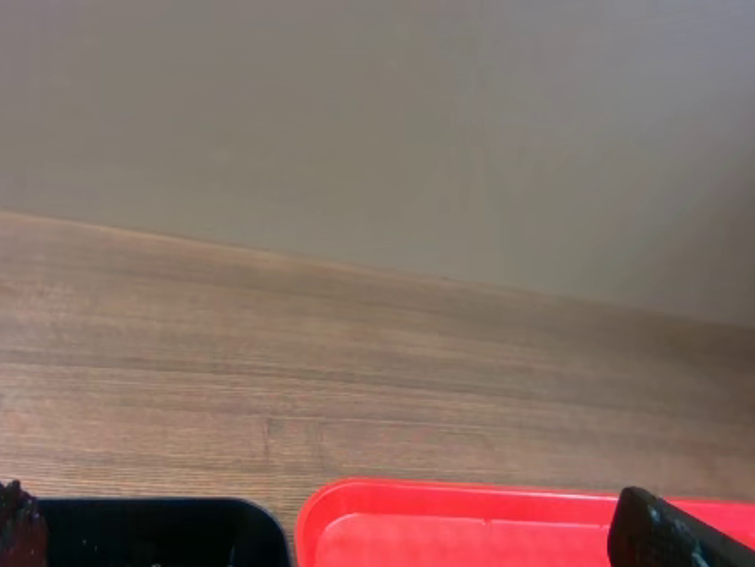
Distance from the claw tips to the black tray seen at (169, 516) is estimated at 19 centimeters.
